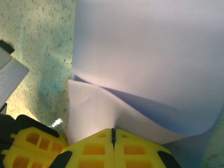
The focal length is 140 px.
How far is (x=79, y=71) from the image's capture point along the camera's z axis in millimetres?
111

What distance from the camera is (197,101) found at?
0.064 metres

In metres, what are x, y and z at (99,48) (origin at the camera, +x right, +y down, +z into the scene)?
(-0.009, -0.026, 0.096)

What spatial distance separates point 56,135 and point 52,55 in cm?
7.6

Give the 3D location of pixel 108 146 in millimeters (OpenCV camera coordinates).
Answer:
(-2, 30, 67)

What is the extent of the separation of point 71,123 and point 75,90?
0.106ft

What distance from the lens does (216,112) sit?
6.0 centimetres

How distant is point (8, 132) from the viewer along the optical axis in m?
0.097

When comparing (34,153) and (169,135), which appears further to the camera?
(34,153)

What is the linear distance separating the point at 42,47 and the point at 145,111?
0.122m

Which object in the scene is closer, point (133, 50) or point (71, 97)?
point (133, 50)

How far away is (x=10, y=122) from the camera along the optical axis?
10.3cm

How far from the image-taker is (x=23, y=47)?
16.8cm

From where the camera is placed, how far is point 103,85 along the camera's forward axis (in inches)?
3.84

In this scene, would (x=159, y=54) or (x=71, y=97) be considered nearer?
(x=159, y=54)

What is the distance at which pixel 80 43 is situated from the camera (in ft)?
0.349

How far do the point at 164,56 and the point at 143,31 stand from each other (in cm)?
1.9
